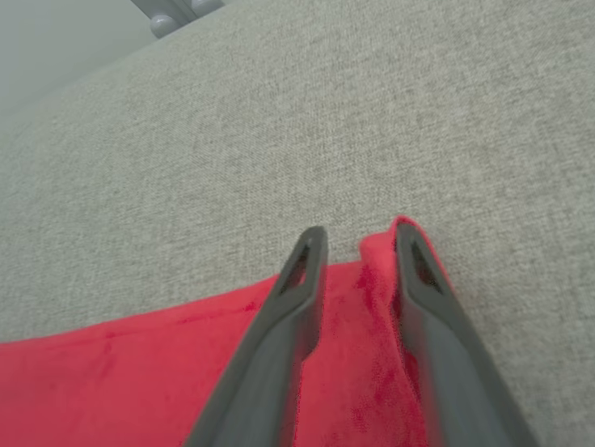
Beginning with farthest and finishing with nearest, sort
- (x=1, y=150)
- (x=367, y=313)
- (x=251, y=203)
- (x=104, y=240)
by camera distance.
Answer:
(x=1, y=150) > (x=104, y=240) > (x=251, y=203) > (x=367, y=313)

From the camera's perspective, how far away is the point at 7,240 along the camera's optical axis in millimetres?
211

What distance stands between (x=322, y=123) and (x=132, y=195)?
89 mm

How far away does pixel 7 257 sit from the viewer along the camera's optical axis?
0.204 meters

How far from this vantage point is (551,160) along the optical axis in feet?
0.338

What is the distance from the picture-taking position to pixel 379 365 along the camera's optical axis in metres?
0.098

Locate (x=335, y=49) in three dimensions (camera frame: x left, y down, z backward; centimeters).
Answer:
(-1.6, -7.2, -16.1)

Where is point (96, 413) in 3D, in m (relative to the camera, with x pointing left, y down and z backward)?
(0.063, 0.060, -0.135)

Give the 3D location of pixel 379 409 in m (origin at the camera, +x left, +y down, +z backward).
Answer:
(-0.020, 0.044, -0.094)

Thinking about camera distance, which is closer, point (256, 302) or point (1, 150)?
point (256, 302)

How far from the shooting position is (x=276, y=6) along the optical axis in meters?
0.195

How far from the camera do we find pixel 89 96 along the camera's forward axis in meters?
0.244

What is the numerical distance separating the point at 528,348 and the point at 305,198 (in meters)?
0.079

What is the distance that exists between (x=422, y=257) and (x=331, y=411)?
4.5 cm

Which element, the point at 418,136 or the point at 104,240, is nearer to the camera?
the point at 418,136

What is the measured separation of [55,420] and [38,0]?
22.22 inches

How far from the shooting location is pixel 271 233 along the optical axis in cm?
13.7

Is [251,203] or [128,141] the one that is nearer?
[251,203]

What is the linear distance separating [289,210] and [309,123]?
0.036 metres

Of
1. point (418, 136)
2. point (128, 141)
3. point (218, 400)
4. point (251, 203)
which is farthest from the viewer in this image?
point (128, 141)

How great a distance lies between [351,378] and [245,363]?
0.135 feet

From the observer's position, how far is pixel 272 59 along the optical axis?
0.581 ft

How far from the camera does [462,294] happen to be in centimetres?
10.1
